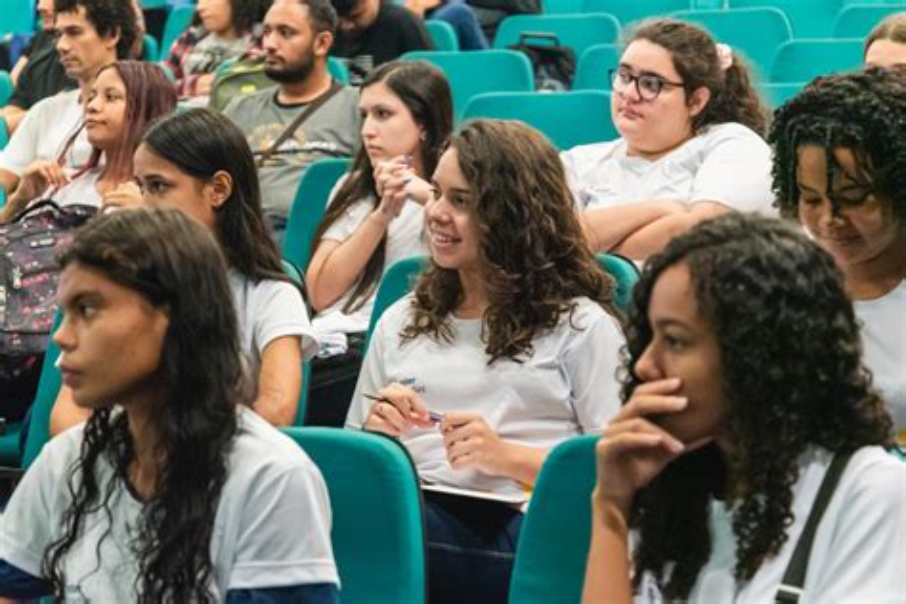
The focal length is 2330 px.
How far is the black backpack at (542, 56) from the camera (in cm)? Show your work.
Endpoints: (510, 48), (570, 48)
True span ≈ 20.5 cm
Span in the image = 570 − 510 = 60 px
Depth = focal length × true span ÷ span in the image = 2330 × 20.5 ÷ 60 = 796.1 cm
